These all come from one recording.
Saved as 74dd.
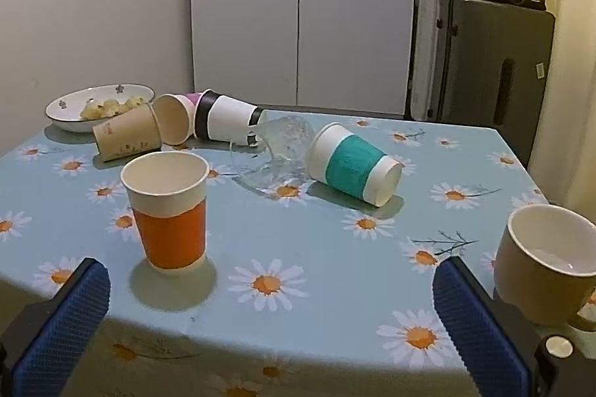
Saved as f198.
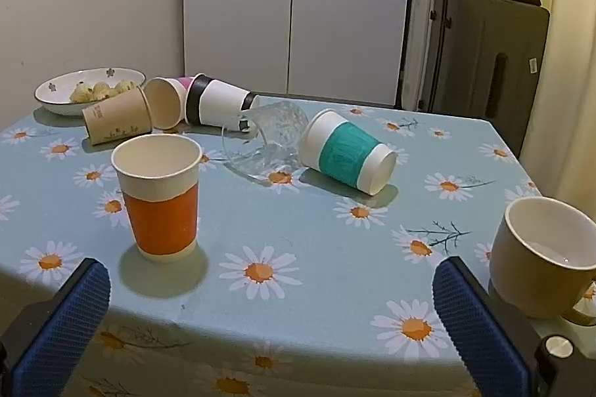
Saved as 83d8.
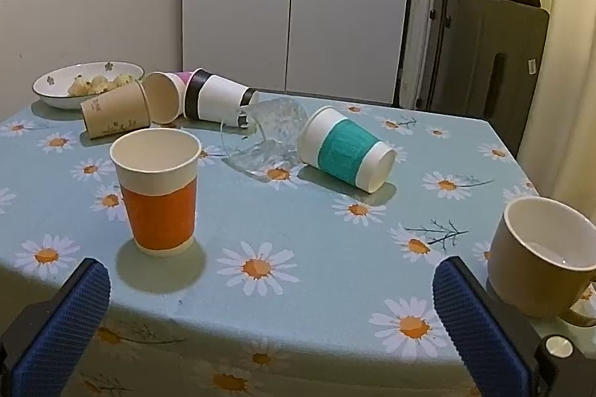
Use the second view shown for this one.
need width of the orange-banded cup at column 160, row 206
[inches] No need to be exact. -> Around 2 inches, I'd say.
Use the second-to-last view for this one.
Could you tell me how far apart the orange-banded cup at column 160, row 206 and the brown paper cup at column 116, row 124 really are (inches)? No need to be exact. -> Approximately 10 inches.
